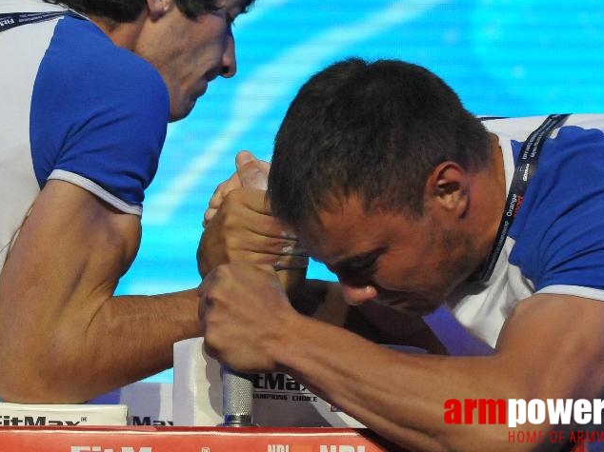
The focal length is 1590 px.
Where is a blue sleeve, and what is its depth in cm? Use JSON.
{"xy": [96, 116], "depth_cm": 162.1}
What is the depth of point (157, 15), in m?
1.903
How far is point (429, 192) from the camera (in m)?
1.575
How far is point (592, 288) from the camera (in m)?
1.500
